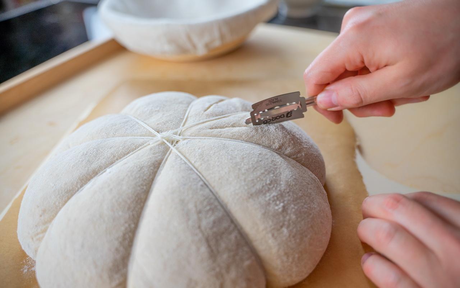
In this image, the depth of the metal blade holder is roughly 33.5 centimeters.
